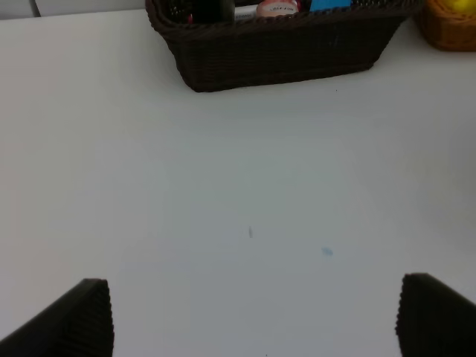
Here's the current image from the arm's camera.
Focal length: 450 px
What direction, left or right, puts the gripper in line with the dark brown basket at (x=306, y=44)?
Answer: right
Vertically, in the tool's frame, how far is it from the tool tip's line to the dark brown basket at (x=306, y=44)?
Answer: up 2.0 centimetres
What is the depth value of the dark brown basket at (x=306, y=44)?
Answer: ~48.2 centimetres
